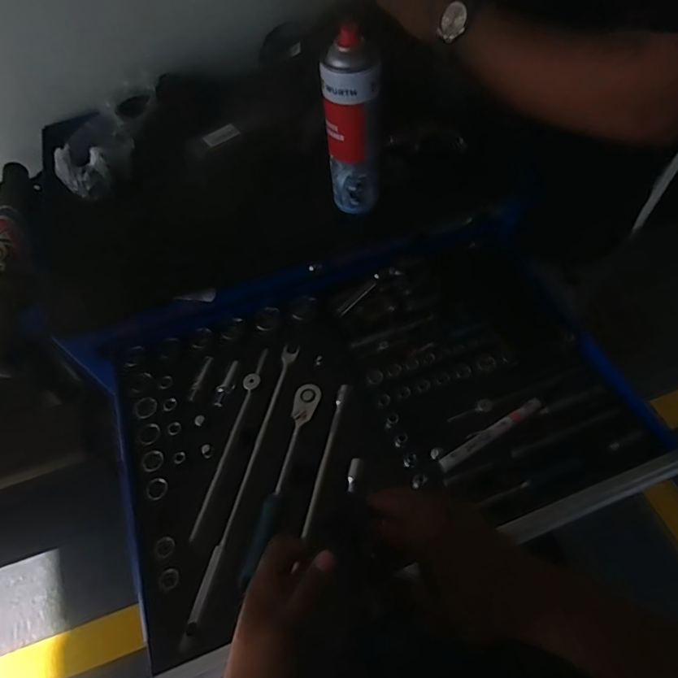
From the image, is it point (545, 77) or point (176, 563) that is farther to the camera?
point (545, 77)

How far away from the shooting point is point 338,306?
0.639m

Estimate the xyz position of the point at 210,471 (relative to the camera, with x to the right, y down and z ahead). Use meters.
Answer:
(-0.150, 0.153, 0.531)

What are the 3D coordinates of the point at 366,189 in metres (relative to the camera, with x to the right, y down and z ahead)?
(0.036, -0.198, 0.606)

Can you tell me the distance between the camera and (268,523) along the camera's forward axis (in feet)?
1.633

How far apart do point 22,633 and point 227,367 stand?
117.3cm

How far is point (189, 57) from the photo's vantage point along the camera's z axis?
2.581 ft

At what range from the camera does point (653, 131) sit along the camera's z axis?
1.566 ft

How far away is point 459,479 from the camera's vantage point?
513mm

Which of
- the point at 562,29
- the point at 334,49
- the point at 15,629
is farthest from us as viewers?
the point at 15,629

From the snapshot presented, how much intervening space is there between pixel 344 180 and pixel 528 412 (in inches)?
14.40

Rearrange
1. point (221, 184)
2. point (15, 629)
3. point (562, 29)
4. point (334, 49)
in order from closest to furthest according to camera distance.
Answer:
point (334, 49)
point (562, 29)
point (221, 184)
point (15, 629)

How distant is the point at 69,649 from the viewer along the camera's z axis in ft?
3.978

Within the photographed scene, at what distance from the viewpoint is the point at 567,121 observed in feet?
1.821

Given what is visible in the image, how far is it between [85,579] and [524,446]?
4.511 feet

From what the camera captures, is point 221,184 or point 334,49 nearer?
point 334,49

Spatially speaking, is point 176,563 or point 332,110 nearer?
point 176,563

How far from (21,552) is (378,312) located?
1920 millimetres

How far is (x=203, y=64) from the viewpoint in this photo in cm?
78.3

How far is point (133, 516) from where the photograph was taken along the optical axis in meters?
0.497

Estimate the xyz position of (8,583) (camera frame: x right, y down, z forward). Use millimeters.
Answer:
(-925, 684, 1280)

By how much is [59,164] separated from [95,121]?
0.308 ft

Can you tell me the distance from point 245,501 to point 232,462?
49mm
